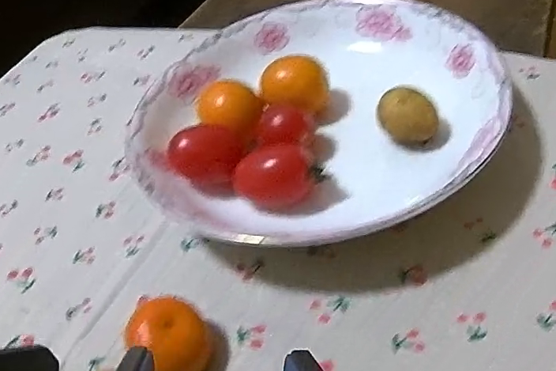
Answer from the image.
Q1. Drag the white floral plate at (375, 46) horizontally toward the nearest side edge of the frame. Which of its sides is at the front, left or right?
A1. Right.

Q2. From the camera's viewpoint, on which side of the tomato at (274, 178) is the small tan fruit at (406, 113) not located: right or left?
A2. Left.

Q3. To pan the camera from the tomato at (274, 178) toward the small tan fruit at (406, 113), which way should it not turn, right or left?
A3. Left.

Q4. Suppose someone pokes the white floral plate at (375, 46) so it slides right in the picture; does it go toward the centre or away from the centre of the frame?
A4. Away from the centre.

